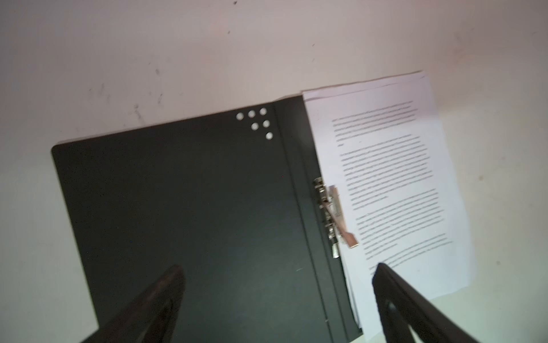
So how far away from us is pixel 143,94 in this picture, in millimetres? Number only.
214
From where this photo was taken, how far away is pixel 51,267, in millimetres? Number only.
188
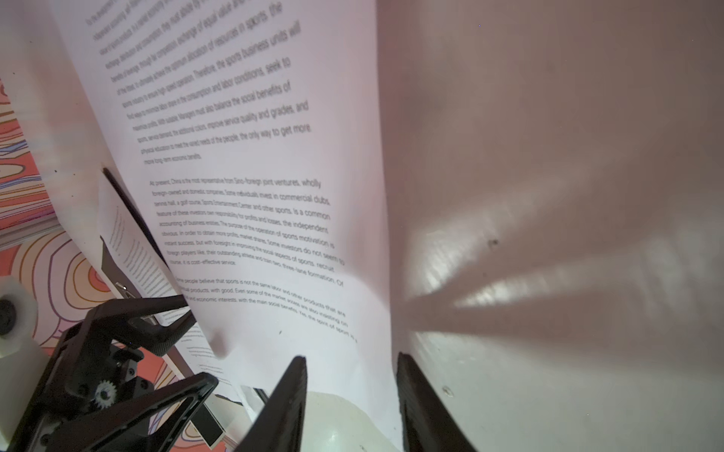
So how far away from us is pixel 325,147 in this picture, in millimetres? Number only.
84
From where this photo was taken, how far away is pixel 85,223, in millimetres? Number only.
459
